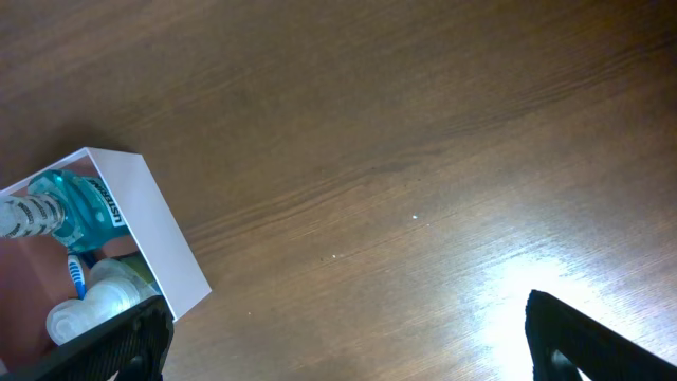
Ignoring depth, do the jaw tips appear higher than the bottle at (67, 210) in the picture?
No.
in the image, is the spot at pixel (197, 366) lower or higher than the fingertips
In the image, the spot at pixel (197, 366) appears lower than the fingertips.
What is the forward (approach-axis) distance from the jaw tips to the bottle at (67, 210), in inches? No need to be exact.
The bottle at (67, 210): 7 in.
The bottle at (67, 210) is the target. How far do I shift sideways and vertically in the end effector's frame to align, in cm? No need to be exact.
Shift 23 cm to the left and 6 cm down.
